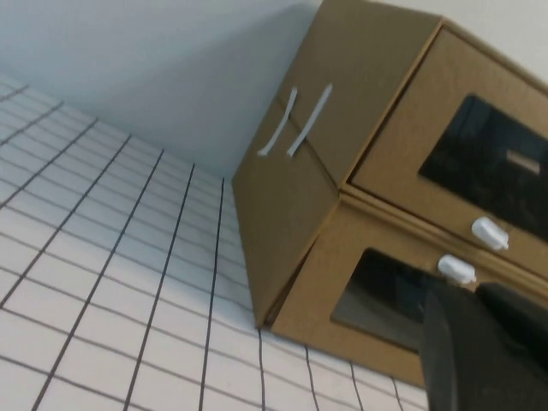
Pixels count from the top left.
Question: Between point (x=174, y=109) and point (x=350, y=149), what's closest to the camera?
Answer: Point (x=350, y=149).

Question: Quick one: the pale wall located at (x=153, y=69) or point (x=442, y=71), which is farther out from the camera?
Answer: The pale wall located at (x=153, y=69).

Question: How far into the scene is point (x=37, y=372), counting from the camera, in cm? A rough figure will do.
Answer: About 32 centimetres.

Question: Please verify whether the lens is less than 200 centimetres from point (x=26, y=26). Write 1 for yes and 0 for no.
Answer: 1

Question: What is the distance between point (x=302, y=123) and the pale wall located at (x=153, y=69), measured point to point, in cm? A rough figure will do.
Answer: About 26 centimetres.

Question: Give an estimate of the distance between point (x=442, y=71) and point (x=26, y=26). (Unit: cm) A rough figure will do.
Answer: About 56 centimetres.

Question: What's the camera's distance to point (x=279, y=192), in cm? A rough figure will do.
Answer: About 55 centimetres.

